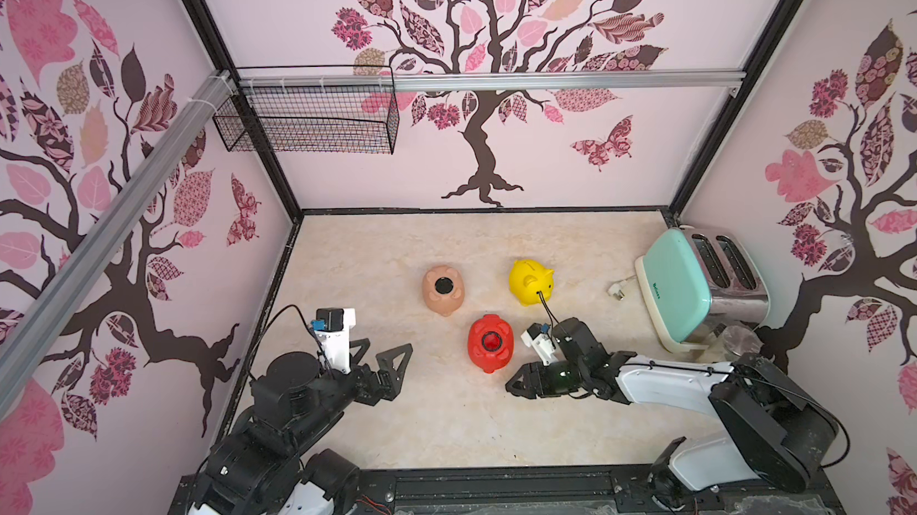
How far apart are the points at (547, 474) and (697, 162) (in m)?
0.91
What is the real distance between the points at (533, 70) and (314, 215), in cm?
77.6
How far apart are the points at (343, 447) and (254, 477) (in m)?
0.42
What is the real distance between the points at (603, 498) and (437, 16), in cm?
101.5
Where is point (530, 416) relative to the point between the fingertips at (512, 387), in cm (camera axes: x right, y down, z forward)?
3.7, 6.2, 0.2
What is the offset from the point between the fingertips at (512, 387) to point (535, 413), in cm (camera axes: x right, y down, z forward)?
4.9, 5.6, 0.5
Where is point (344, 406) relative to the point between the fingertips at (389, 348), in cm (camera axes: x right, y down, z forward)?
-3.7, 4.9, -11.8
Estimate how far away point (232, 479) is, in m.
0.43
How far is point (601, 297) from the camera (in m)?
1.04
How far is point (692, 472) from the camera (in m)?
0.61
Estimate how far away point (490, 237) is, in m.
1.18
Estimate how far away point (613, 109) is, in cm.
104.0
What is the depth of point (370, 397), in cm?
56.6
